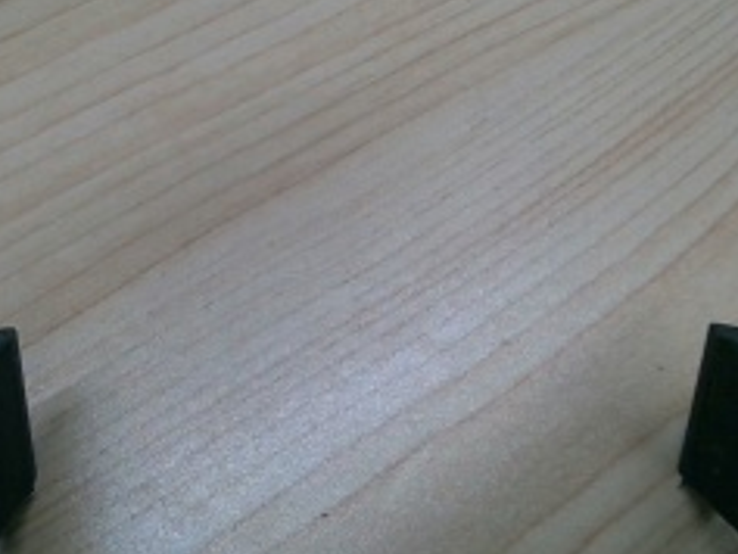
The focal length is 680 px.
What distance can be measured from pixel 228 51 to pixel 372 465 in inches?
3.93

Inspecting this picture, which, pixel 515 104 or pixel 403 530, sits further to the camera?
pixel 515 104

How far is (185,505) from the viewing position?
0.104 metres

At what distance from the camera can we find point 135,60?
15.2 centimetres

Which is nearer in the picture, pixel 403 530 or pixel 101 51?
pixel 403 530

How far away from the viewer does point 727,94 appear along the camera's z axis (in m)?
0.162

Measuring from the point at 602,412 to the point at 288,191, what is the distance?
0.235ft

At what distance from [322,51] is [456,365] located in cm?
8.1

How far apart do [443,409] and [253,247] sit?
1.84 inches

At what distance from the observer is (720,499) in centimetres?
9.6

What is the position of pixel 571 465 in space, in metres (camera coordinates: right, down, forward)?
(0.033, 0.031, 0.116)

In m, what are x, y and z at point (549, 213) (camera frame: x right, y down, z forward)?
(0.035, -0.013, 0.141)

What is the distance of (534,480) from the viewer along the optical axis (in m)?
0.113

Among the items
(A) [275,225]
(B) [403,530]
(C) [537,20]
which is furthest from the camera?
(C) [537,20]

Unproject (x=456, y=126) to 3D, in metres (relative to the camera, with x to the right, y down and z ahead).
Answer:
(0.018, -0.032, 0.151)

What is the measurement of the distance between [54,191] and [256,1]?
0.228ft

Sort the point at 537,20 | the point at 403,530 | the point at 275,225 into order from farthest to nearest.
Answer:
the point at 537,20 → the point at 275,225 → the point at 403,530

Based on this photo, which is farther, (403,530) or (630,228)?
(630,228)

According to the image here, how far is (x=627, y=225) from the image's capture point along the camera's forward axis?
0.142 metres

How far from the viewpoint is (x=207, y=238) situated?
130mm

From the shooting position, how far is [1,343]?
0.079m

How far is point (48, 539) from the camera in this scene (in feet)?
0.325

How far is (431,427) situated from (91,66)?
10.9cm
